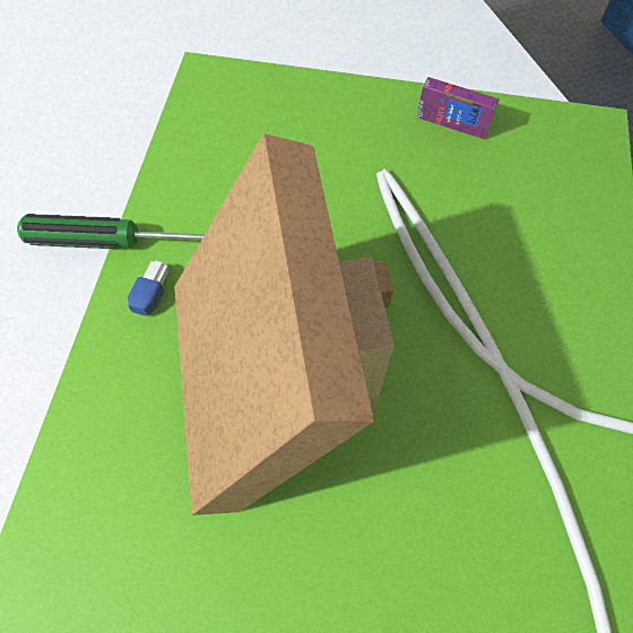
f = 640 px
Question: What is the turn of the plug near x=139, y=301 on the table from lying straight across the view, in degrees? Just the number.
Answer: 73

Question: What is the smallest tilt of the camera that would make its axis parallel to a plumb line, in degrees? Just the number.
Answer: 28

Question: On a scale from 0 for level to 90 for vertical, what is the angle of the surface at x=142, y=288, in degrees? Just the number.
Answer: 0

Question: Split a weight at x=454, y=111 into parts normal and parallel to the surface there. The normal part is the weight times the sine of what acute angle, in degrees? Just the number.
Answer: 0

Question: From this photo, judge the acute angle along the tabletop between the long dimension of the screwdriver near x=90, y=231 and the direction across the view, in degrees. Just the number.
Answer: 2

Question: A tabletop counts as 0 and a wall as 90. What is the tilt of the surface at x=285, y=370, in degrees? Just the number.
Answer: 63

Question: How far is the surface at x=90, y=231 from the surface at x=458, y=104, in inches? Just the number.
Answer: 11.1

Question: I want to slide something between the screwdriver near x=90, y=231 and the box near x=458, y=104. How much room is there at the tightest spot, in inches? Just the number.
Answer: 6.9

